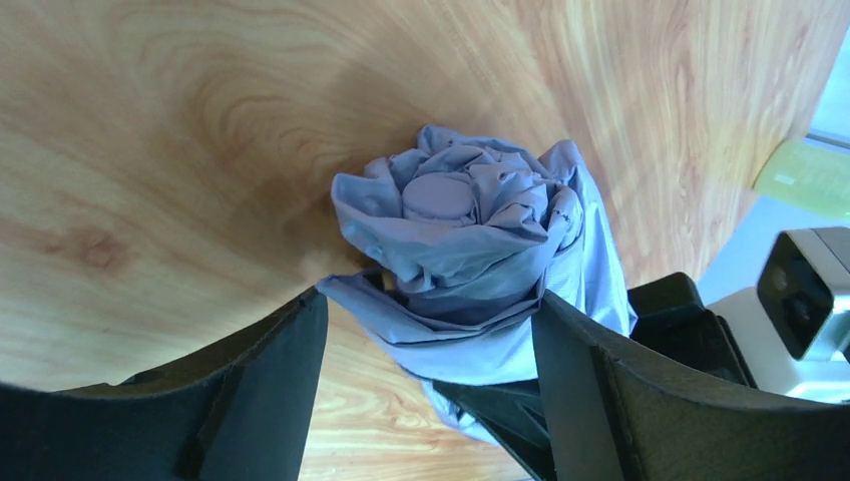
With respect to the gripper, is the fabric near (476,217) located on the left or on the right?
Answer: Right
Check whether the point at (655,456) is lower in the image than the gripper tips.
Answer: Yes
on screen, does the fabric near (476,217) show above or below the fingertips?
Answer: Above
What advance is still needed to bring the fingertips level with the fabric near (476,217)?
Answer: 12 mm
